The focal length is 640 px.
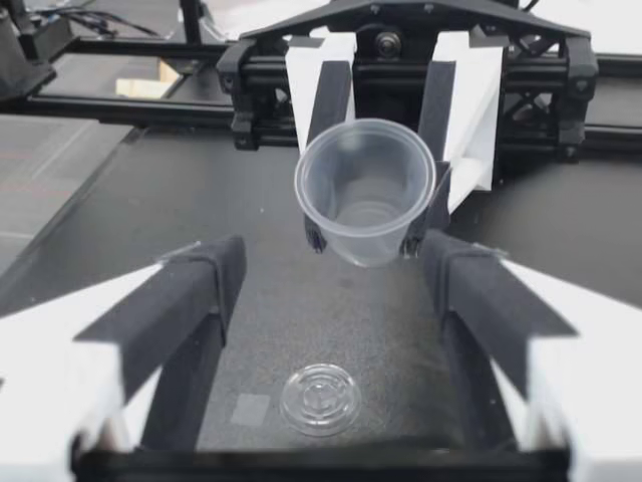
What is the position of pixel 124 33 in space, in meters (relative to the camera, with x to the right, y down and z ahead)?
(-0.267, -0.299, 0.883)

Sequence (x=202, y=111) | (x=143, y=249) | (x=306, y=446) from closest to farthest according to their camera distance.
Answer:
(x=306, y=446), (x=143, y=249), (x=202, y=111)

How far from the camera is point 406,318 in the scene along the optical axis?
0.421 m

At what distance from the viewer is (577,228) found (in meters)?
0.502

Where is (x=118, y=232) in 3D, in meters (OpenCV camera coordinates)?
(-0.160, -0.014, 0.513)

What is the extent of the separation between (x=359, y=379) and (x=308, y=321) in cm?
5.8

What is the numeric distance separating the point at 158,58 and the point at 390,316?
21.87 inches

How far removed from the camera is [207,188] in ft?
1.849

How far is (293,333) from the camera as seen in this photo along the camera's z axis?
413mm

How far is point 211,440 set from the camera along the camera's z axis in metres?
0.350

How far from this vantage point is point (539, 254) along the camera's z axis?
476mm

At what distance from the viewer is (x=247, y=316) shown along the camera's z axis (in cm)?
42.7

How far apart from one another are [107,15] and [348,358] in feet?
2.196

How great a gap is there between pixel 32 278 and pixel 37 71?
0.356 meters

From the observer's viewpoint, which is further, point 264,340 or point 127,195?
point 127,195

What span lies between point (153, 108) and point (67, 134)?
104mm

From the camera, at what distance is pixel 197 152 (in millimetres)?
618

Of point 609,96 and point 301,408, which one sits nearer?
point 301,408

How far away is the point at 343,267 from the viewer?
1.527ft

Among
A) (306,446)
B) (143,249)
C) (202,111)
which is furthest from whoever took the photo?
(202,111)

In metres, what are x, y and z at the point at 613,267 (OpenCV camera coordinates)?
(0.215, 0.013, 0.463)

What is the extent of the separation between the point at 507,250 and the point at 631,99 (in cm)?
32.4
